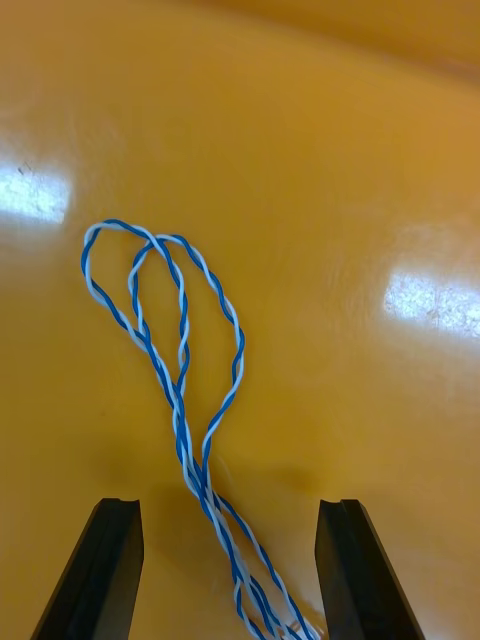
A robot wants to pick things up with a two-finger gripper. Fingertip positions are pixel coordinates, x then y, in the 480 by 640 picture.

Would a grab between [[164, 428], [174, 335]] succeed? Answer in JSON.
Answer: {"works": false, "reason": "slips"}

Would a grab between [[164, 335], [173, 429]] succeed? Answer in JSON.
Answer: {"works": false, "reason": "slips"}

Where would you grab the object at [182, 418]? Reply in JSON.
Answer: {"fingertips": [[123, 394], [215, 370]]}

